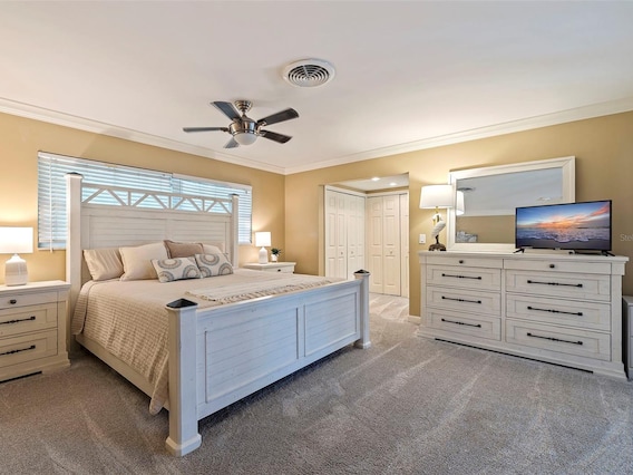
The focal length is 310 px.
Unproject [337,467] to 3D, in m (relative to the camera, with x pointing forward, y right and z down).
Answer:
(1.59, 0.10, 1.18)

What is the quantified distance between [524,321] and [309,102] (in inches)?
116

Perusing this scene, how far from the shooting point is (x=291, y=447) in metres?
1.73

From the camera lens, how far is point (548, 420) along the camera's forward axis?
6.71ft

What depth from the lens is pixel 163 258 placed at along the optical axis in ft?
11.1

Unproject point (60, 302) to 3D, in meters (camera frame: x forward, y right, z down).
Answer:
(2.69, -2.31, 0.59)

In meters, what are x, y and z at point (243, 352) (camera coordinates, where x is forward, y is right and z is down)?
(2.11, -0.51, 0.79)

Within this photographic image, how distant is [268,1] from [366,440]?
8.17 ft

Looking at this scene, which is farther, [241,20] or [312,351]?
[312,351]

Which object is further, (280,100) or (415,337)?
(415,337)

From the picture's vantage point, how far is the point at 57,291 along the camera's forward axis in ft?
8.74

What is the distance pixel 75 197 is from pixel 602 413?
469cm

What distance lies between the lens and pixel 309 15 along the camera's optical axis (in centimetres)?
174

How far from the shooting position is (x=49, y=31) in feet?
5.94

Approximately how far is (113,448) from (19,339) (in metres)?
1.58

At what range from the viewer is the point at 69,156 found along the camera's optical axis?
3.13 meters

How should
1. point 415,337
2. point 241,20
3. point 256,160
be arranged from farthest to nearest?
point 256,160, point 415,337, point 241,20

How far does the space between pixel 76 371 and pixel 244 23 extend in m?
3.06

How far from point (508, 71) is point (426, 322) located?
2.58 m

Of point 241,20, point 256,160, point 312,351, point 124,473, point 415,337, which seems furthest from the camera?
point 256,160

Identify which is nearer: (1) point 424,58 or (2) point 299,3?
(2) point 299,3

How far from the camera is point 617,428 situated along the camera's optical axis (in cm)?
197

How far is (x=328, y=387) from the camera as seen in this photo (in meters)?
2.42
